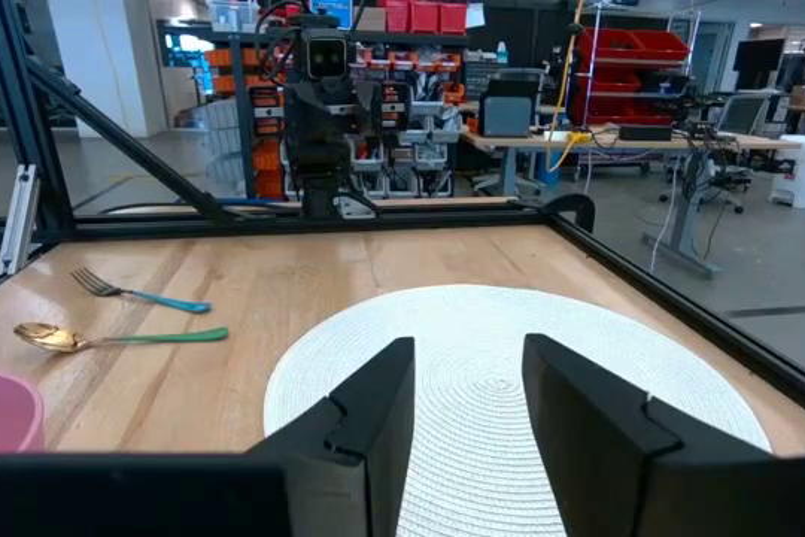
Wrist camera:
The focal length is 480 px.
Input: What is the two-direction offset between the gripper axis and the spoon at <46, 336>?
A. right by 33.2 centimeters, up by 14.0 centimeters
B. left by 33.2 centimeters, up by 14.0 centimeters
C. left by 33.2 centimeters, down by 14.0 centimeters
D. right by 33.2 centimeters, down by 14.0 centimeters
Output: C. left by 33.2 centimeters, down by 14.0 centimeters
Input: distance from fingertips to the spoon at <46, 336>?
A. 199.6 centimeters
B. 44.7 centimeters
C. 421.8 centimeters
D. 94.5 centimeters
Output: B. 44.7 centimeters
